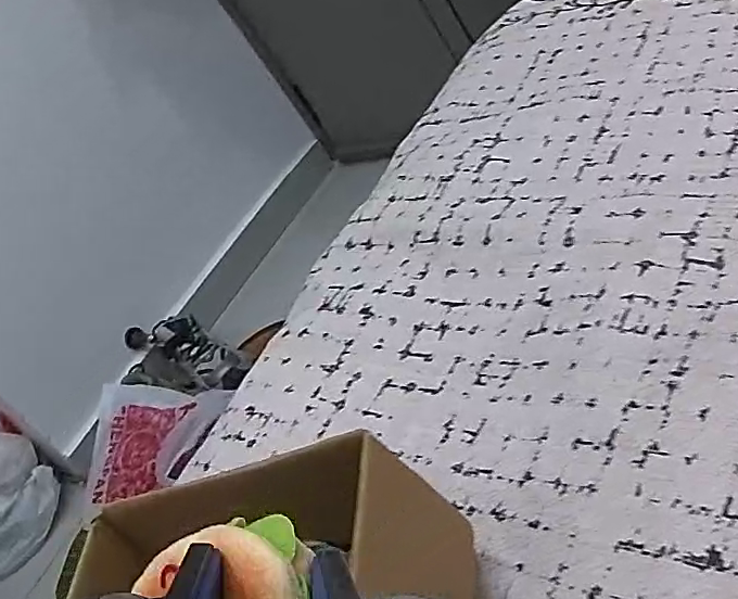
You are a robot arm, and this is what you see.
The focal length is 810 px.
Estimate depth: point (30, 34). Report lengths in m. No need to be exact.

Depth: 1.29 m.

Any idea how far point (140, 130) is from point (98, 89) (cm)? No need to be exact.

They're about 12 cm apart.

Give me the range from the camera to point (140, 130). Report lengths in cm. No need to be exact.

The camera is 146 cm from point (140, 130).

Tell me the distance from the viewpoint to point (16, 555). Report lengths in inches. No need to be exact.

Looks like 50 in.

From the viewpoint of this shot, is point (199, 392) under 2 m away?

yes

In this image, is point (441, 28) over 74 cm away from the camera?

yes

